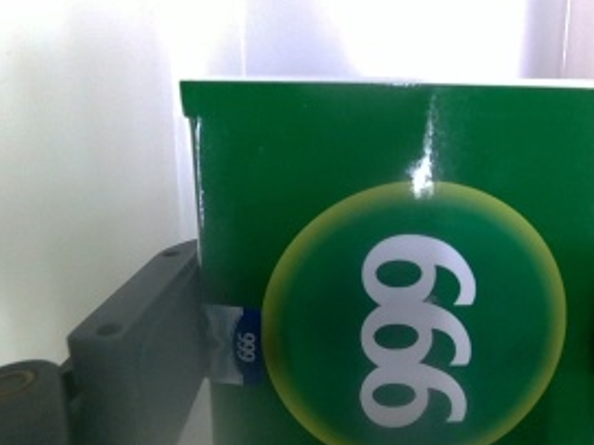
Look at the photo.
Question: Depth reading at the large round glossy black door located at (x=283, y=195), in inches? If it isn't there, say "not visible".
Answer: not visible

Question: Compute the depth of point (x=441, y=360) in camera coordinates. [inches]
Answer: about 3.1 in

Question: At which pixel can you see a green box, and how far away, in inches? If it isn't there, say "not visible".
Answer: (x=413, y=301), 3.1 in

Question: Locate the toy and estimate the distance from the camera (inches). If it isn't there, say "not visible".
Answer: not visible

Question: What's the z-distance of point (x=544, y=154) from the camera, in inches?
Answer: about 2.9 in

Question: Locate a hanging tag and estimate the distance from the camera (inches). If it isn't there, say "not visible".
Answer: not visible

